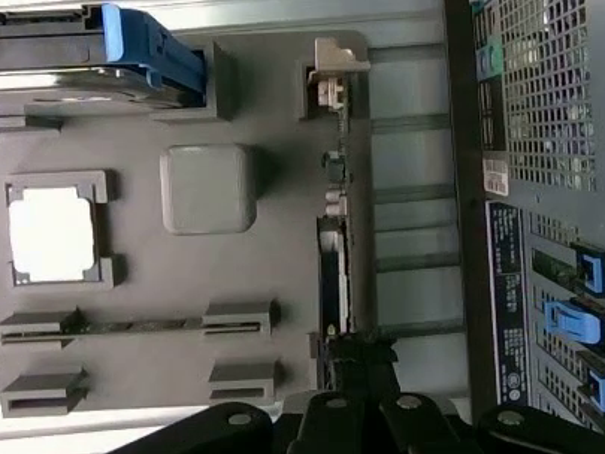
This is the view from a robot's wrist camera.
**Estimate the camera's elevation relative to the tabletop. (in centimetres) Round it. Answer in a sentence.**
It's 33 centimeters up.

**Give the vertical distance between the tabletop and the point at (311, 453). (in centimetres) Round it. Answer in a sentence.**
Its height is 24 centimeters.

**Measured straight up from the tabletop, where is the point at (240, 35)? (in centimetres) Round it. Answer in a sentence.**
It's 0 centimeters up.

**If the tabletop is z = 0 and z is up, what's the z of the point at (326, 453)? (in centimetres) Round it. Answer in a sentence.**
It's 24 centimeters up.

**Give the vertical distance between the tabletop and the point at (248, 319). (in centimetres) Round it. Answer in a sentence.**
It's 2 centimeters up.

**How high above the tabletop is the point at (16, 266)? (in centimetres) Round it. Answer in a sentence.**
Its height is 2 centimeters.

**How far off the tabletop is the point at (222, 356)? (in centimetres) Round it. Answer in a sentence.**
It's 0 centimeters up.

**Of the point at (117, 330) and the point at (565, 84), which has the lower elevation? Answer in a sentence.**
The point at (117, 330) is lower.

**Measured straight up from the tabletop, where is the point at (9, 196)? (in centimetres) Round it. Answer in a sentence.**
Its height is 2 centimeters.

